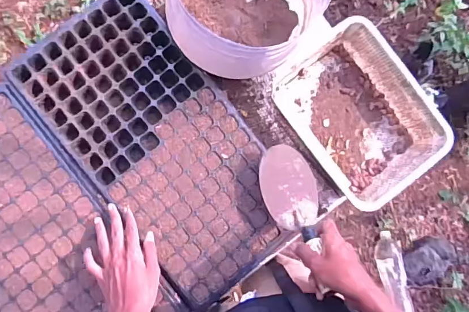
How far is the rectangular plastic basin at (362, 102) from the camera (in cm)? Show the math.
Edge pixels: (310, 43), (417, 179)
Actual size: about 31.3 cm
Apparent size = sqrt((417 - 310)^2 + (179 - 43)^2) = 173 px
Focal length: about 400 px
Distance from the camera = focal length * actual size / apparent size = 400 * 31.3 / 173 = 72.4 cm
